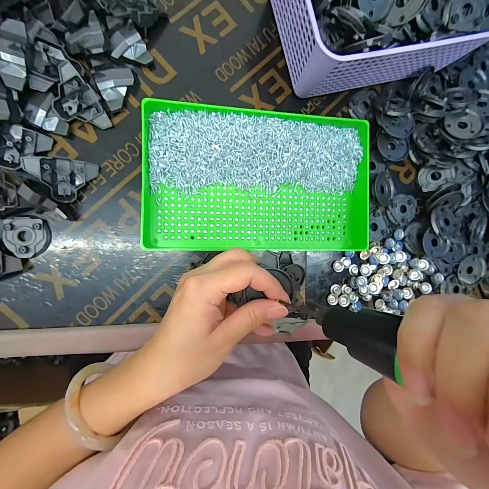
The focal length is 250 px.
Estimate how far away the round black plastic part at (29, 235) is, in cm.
25.9
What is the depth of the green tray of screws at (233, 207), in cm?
28.2
